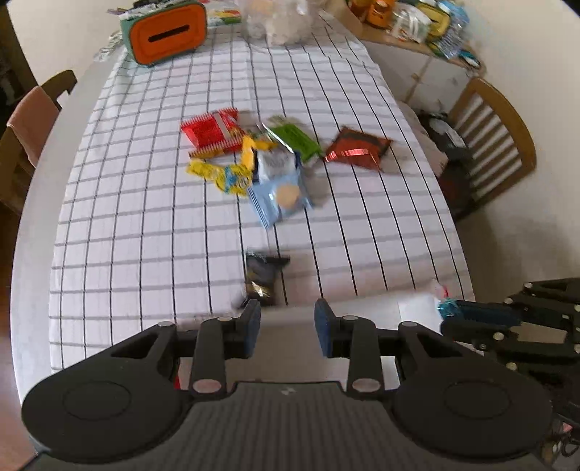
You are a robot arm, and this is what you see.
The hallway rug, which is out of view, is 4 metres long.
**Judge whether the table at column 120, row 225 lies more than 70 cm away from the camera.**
No

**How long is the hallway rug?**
4 metres

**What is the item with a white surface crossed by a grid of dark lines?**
A tablecloth or table covering

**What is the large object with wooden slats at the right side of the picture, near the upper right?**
It is a wooden chair.

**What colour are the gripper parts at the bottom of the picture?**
Black

